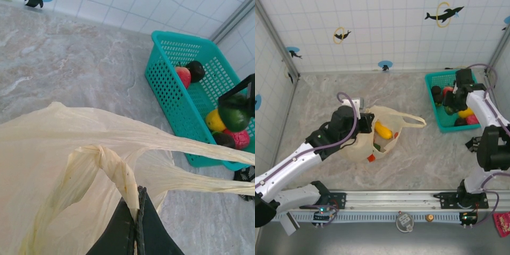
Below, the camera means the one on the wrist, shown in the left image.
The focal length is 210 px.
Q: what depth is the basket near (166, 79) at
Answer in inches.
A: Approximately 18.4 inches.
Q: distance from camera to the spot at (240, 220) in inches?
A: I'd estimate 18.3 inches.
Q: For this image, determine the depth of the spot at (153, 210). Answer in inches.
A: About 2.8 inches from the camera.
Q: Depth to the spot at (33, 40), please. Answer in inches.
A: Roughly 17.3 inches.
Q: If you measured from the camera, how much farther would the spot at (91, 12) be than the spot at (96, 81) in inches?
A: by 4.3 inches
